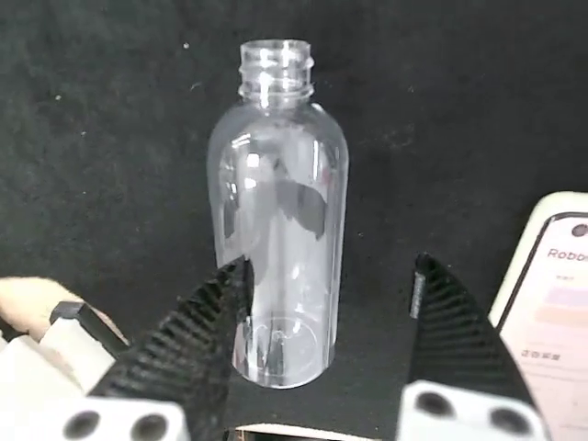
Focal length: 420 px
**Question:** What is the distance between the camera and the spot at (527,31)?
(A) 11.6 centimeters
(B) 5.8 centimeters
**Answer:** A

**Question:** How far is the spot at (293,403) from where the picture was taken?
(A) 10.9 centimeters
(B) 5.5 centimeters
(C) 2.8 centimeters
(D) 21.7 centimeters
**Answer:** D

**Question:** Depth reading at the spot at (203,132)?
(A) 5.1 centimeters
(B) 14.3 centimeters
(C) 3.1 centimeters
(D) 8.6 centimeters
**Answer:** B

